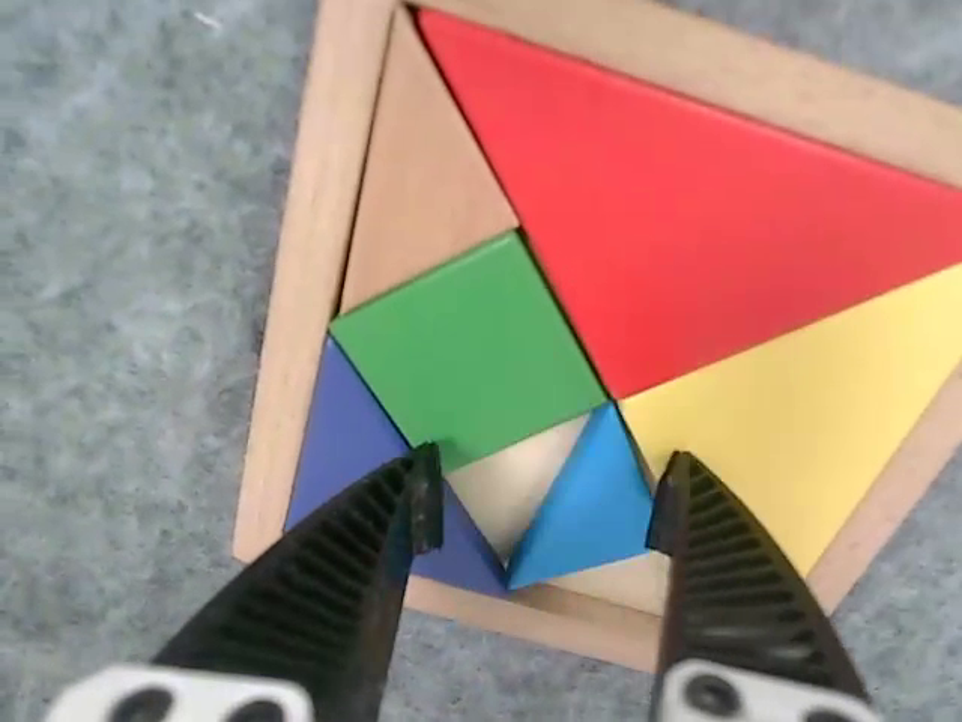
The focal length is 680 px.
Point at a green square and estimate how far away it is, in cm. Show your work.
Pixel: (466, 354)
Edges: (382, 404), (562, 314)
Size in pixels = √((562 - 382)² + (404 - 314)²) = 201 px
Real size ≈ 3.8 cm
Depth = focal length · real size / size in pixels = 680 · 3.8 / 201 = 12.9 cm
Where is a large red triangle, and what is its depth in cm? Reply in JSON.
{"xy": [677, 196], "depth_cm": 11.0}
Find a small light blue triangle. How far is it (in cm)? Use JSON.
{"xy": [594, 504], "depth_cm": 13.8}
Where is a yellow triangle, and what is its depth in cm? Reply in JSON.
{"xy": [782, 406], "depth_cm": 12.5}
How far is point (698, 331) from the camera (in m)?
0.120
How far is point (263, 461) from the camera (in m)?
0.141
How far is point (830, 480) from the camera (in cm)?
13.2
